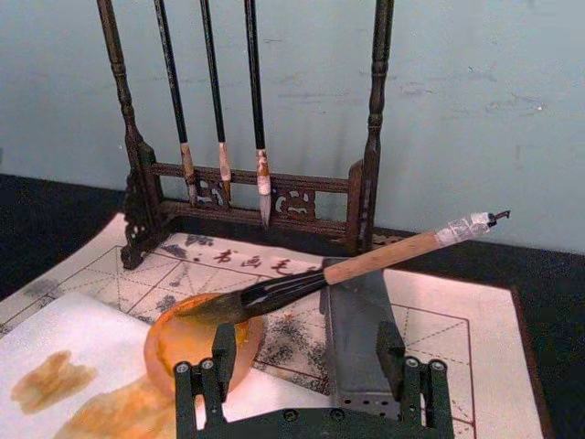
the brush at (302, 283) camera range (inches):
10.7
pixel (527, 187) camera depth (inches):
15.2
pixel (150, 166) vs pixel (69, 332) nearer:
pixel (69, 332)
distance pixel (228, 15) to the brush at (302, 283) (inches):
12.9
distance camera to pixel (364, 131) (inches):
16.6
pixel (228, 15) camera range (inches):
16.2
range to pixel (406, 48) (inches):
14.3
